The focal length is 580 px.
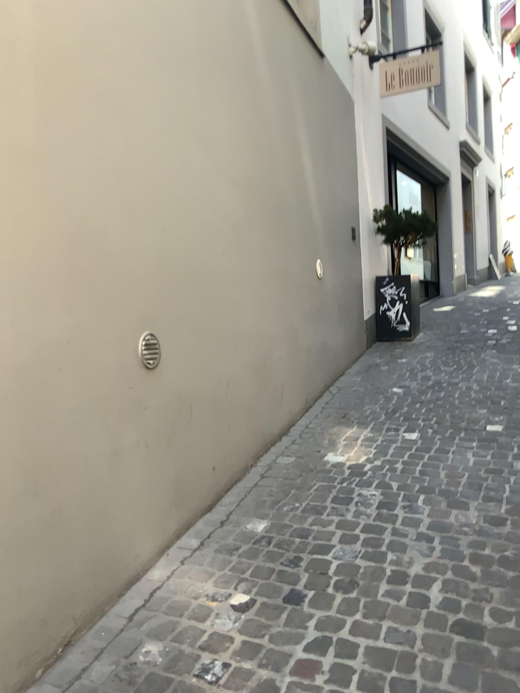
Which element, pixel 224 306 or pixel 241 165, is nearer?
pixel 224 306

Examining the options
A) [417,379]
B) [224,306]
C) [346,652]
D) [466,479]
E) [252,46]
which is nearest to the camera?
[346,652]

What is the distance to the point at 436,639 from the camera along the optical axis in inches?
69.0

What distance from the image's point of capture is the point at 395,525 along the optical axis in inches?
95.7

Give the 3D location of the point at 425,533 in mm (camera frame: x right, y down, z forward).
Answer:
(669, 770, 2346)

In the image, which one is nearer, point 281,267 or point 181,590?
point 181,590

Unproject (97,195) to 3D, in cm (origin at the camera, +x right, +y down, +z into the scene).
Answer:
(-59, -54, 207)

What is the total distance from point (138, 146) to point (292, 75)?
244cm

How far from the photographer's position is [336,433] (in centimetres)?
366

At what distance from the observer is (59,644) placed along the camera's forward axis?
5.98ft

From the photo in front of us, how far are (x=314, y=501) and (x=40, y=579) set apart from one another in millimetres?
1357

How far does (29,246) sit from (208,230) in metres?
1.24

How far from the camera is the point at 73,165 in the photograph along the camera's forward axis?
1946 mm

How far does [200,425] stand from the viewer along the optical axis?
2.73m

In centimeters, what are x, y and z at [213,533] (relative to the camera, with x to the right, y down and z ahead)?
(-21, 82, 251)

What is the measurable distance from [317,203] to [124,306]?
287 cm

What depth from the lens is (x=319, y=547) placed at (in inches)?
91.5

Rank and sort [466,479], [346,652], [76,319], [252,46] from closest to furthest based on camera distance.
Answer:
[346,652] < [76,319] < [466,479] < [252,46]

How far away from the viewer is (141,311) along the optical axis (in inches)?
91.1

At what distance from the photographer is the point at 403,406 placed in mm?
4062

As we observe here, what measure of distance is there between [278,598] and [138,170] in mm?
1706

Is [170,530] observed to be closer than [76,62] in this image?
No

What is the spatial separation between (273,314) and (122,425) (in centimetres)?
174
